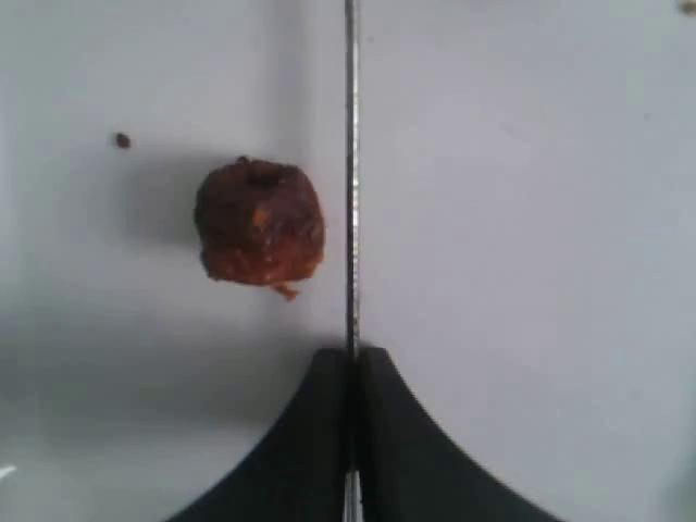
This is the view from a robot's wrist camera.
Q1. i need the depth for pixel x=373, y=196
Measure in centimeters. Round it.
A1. roughly 11 centimeters

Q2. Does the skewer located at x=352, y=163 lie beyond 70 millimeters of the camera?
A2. yes

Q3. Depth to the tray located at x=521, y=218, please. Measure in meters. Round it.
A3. roughly 0.11 meters

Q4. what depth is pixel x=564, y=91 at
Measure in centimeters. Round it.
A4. roughly 11 centimeters

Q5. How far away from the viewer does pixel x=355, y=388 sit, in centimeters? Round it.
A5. roughly 10 centimeters

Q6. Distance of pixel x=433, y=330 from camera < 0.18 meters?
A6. yes

